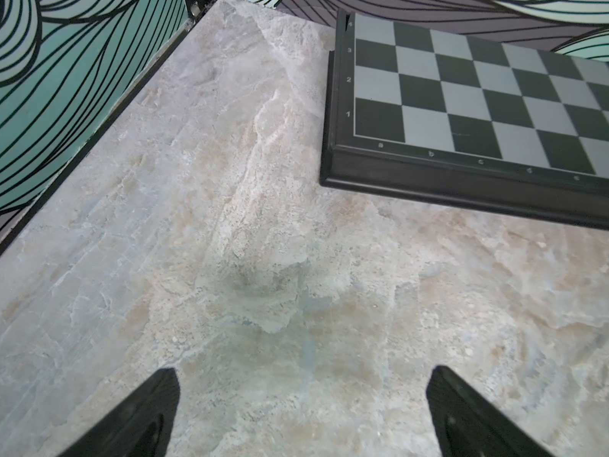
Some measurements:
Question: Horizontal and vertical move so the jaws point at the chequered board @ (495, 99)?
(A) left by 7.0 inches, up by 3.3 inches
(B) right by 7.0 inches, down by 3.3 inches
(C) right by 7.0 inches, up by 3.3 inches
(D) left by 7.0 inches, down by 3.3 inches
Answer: C

